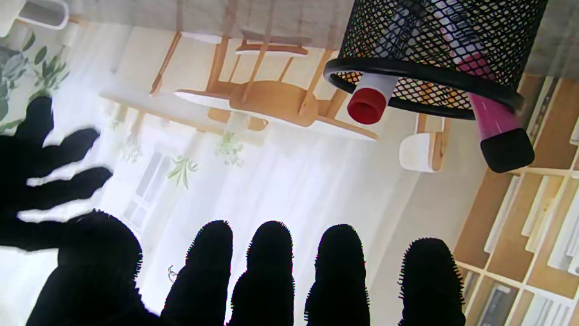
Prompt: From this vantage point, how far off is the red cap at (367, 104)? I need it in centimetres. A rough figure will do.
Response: 14 cm

